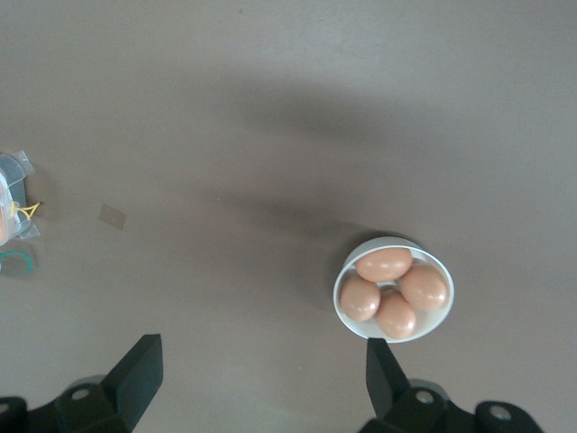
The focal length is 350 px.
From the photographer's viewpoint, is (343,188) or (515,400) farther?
(515,400)

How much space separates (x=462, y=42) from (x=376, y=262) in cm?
21.3

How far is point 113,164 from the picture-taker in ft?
1.232

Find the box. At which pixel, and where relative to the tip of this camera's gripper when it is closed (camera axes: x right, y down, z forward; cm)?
(11, 193), offset (-28.9, -8.6, 20.7)

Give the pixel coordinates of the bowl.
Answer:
[347,311]

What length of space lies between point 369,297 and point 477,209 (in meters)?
0.144

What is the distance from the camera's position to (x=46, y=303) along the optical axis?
1.507ft

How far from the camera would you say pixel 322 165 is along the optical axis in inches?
13.99

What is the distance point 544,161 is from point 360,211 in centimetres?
18.2

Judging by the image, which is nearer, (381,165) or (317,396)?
(381,165)

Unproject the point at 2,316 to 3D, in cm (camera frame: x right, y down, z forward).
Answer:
(-39.6, 13.5, 47.5)

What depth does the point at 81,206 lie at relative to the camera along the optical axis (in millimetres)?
399

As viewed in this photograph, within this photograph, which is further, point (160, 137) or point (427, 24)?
point (160, 137)

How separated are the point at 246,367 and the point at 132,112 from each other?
34.5cm

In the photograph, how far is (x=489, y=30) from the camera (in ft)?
0.974

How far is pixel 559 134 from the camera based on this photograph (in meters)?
0.323

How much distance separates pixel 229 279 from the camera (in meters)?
0.417

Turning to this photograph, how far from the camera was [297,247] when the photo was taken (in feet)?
1.288

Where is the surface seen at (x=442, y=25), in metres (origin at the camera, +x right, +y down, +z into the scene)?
(0.131, -0.166, 0.299)
